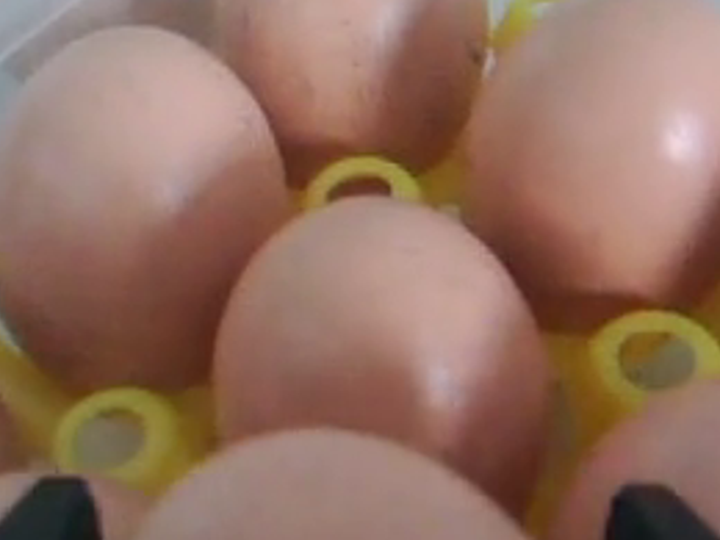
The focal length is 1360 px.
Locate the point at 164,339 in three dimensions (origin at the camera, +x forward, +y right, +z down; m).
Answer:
(0.177, -0.025, 0.009)

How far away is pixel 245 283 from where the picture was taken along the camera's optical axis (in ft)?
0.528

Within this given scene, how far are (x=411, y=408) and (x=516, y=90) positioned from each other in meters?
0.050

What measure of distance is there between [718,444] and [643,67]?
0.055 m

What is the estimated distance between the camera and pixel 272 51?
198 mm

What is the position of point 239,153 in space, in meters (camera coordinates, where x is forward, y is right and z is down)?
(0.178, -0.016, -0.015)

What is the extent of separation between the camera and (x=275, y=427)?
154 millimetres

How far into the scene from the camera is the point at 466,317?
150 mm

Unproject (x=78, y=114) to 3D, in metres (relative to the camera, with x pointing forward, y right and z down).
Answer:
(0.173, -0.036, -0.020)

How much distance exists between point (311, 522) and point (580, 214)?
0.088 m

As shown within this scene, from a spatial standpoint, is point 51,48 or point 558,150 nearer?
point 558,150

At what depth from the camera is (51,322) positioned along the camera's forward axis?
0.179m

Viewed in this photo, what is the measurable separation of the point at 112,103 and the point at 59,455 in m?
0.044

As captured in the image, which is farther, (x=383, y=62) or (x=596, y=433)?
(x=383, y=62)

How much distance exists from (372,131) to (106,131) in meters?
0.045

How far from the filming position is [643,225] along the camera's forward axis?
6.71 inches

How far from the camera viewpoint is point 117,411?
17.3 cm

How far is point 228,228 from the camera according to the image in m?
0.177

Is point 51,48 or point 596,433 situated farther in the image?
point 51,48

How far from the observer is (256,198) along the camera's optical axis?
0.180m
